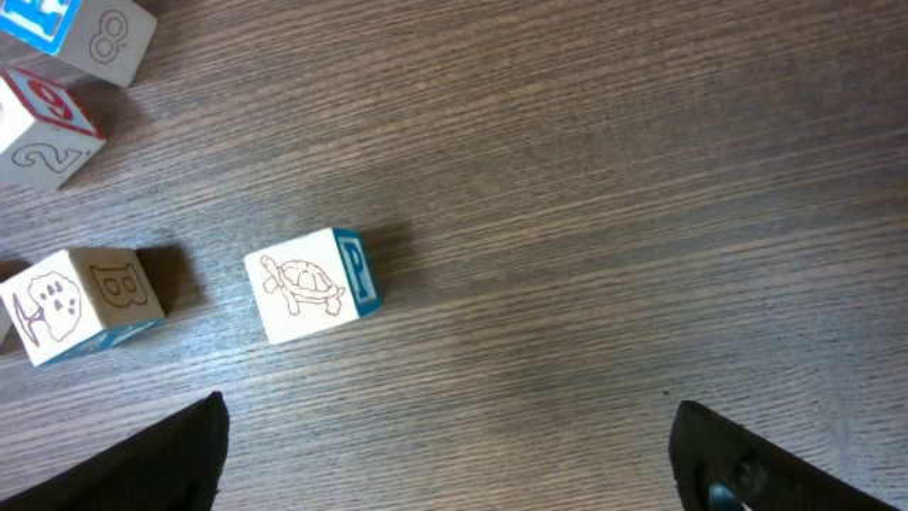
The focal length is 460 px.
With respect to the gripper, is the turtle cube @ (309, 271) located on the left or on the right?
Left
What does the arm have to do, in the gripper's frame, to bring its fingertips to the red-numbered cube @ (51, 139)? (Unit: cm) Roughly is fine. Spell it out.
Left fourteen centimetres, up four centimetres and forward nine centimetres
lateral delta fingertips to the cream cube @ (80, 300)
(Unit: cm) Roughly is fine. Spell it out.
Left twelve centimetres
